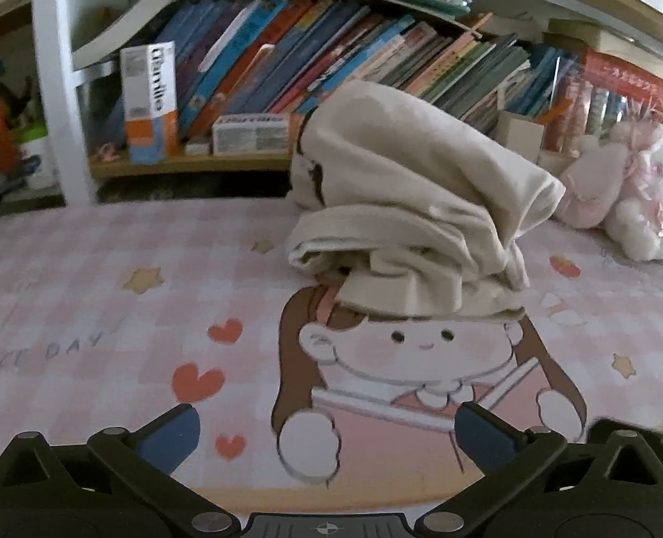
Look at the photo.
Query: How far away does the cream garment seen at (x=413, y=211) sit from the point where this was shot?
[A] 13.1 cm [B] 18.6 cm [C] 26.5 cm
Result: C
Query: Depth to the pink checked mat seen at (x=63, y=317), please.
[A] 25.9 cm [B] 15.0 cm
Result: A
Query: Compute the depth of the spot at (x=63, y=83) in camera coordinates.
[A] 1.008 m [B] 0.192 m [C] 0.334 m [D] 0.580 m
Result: C
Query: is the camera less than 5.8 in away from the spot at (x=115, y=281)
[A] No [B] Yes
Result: A
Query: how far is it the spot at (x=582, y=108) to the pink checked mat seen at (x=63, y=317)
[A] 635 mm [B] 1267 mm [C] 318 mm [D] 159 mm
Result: A
